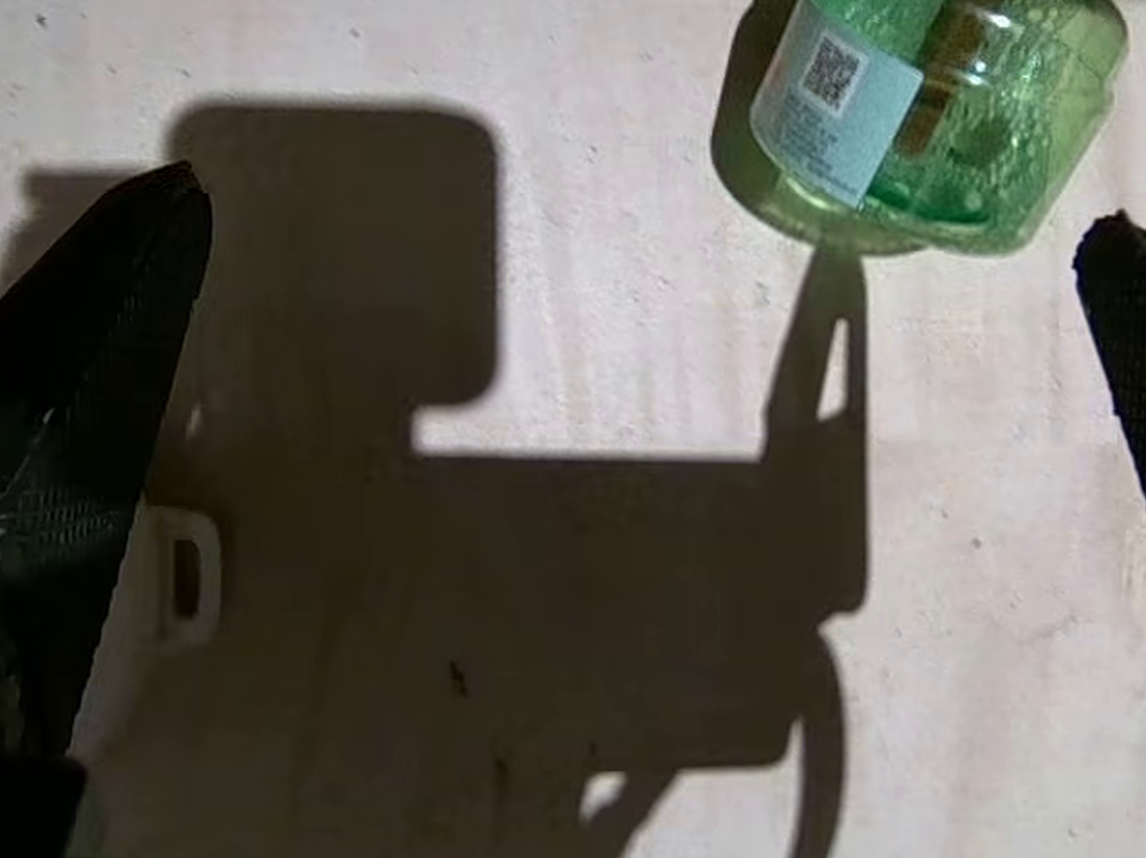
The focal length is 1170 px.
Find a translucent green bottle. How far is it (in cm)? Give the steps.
Location: (928, 109)
Endpoints: (787, 30), (1078, 158)
Size in the image = √((1078 − 787)² + (158 − 30)²) = 318 px
Real size ≈ 4.4 cm
Depth = focal length × real size ÷ size in the image = 1170 × 4.4 ÷ 318 = 16.2 cm
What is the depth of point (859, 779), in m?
0.205
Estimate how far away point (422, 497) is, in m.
0.193
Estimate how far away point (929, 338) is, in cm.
20.9
